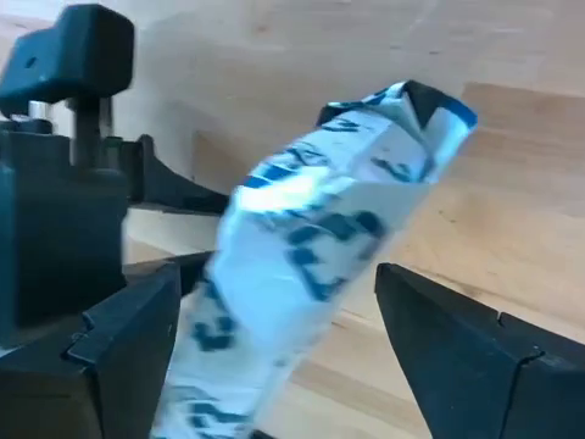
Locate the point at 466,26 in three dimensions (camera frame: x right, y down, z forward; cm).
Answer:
(6.2, -7.0, 14.9)

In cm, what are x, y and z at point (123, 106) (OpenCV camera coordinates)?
(-9.9, -6.6, 22.3)

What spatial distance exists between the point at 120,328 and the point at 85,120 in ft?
0.357

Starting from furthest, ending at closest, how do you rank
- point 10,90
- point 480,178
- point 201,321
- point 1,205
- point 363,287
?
point 363,287, point 480,178, point 10,90, point 201,321, point 1,205

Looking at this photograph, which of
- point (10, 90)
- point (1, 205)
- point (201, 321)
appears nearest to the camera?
point (1, 205)

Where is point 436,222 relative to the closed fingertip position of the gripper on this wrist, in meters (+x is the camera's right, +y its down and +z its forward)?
(0.065, -0.017, 0.076)

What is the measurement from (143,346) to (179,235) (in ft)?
0.597

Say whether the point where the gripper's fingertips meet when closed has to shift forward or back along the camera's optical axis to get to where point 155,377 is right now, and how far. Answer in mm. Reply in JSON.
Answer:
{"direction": "back", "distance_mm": 27}

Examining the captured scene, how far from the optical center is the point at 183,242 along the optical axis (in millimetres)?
252

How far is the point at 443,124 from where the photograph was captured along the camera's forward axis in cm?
13.3

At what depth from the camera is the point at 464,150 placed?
0.551ft

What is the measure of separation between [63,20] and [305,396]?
255 mm

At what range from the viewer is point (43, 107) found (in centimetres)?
14.0

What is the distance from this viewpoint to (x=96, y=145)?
14.7 cm

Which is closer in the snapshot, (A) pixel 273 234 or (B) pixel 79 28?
(A) pixel 273 234

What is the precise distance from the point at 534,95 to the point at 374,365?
16.0cm

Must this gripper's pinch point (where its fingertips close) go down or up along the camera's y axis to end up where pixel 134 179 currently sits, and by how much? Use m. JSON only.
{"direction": "up", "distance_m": 0.035}

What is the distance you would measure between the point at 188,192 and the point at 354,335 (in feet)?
0.417

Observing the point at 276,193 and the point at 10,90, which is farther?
the point at 10,90

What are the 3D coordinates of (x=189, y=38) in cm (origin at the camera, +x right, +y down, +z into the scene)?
(-5.1, -8.9, 18.9)

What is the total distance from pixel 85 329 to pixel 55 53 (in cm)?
11.6

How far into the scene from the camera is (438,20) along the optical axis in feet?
0.496

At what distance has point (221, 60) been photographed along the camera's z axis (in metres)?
0.188

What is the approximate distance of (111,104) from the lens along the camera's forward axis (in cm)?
15.8

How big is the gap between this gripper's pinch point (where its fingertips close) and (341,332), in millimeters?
137

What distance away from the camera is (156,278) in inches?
3.56

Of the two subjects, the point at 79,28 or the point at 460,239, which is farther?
the point at 460,239
